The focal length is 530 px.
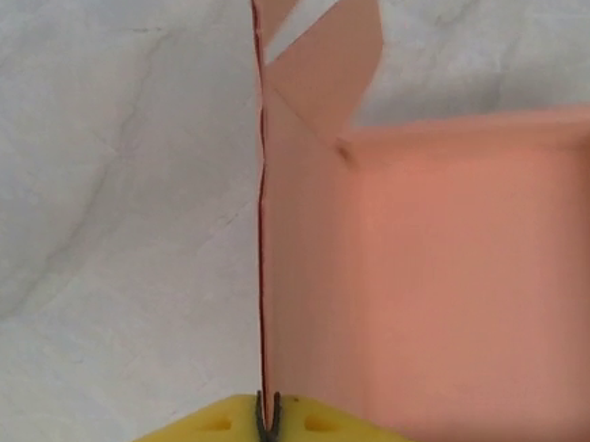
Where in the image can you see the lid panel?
[266, 210]

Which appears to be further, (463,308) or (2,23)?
(2,23)

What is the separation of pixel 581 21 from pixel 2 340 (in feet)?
1.094

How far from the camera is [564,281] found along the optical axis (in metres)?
0.230

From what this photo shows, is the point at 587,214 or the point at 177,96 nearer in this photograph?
the point at 587,214

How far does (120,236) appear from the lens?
0.278m

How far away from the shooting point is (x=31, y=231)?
0.290m

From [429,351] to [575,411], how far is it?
0.206 feet

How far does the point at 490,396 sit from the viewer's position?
0.234 meters

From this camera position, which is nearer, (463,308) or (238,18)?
(463,308)

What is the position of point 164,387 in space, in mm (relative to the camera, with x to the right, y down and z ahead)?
(-67, 85, 268)

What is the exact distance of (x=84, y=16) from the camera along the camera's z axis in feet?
0.954

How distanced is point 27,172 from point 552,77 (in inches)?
10.71

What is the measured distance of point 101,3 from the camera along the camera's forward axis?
289 mm

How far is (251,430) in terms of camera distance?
0.075 m

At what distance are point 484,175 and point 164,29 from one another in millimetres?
178

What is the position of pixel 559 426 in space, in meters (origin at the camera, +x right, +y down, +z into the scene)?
(0.111, 0.086, 0.227)

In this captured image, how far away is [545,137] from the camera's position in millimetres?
231
